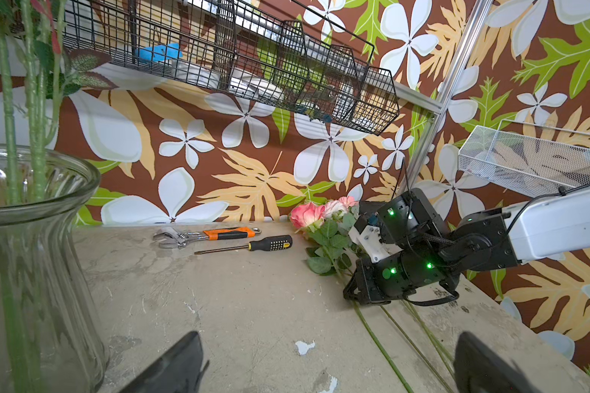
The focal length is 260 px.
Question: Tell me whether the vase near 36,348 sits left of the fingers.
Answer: yes

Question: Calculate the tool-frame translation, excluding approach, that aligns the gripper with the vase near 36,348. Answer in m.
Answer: 0.227 meters left / 0.095 meters down

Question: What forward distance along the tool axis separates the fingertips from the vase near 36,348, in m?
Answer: 0.066 meters

